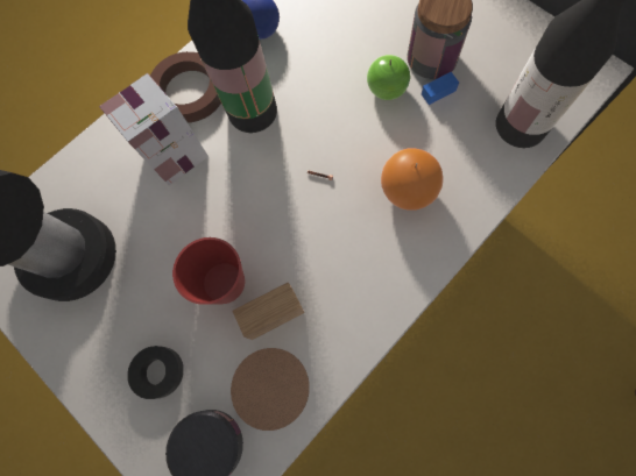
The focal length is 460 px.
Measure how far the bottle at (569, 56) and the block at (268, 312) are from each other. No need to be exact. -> 45 centimetres
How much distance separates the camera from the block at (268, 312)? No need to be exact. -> 57 centimetres
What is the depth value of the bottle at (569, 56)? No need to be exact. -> 49 centimetres
